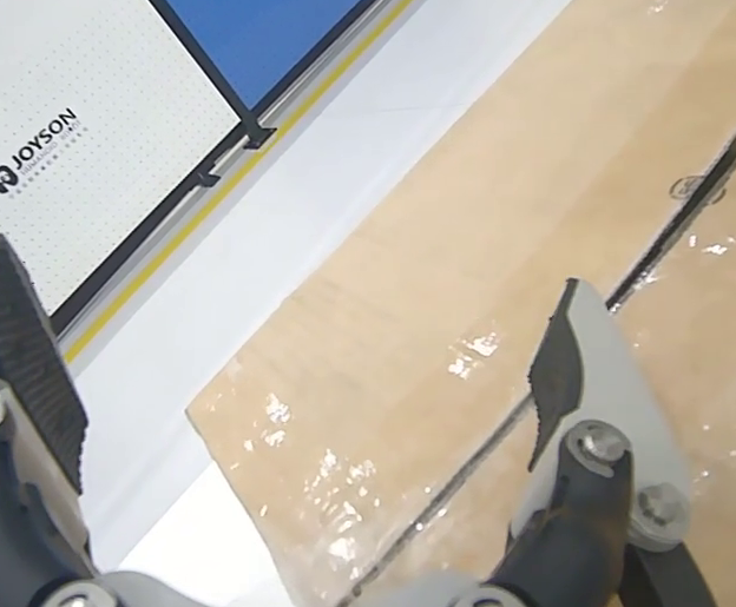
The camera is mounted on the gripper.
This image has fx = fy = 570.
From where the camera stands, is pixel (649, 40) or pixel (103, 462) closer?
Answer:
pixel (649, 40)
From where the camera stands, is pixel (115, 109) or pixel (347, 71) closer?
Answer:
pixel (115, 109)
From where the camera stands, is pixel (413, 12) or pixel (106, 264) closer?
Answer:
pixel (106, 264)
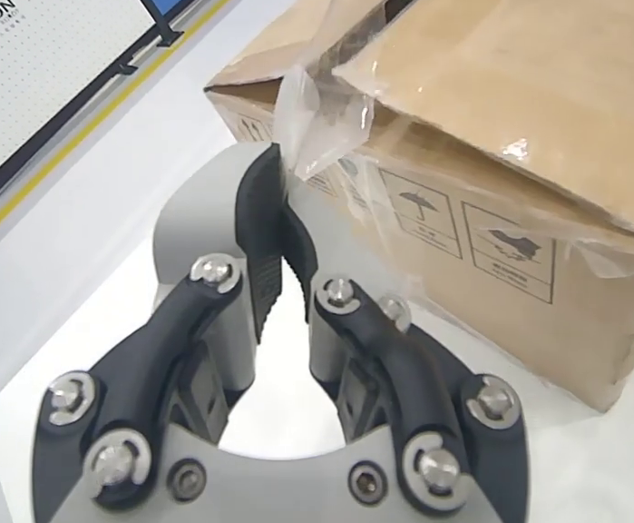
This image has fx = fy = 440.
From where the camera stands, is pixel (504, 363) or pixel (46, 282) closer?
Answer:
pixel (504, 363)
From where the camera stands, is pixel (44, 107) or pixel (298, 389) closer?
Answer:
pixel (298, 389)
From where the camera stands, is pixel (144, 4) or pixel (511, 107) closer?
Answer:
pixel (511, 107)
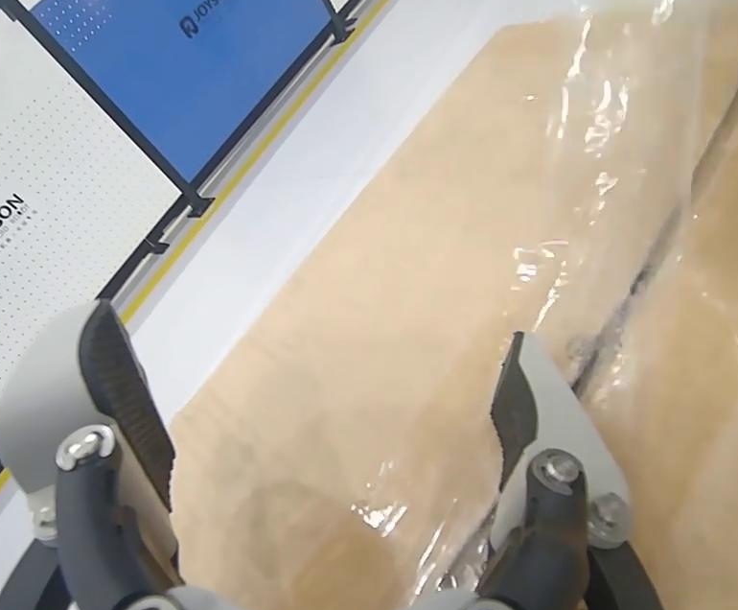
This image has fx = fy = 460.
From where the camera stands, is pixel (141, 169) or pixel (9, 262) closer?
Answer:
pixel (9, 262)
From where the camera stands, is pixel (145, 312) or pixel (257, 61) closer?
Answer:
pixel (145, 312)
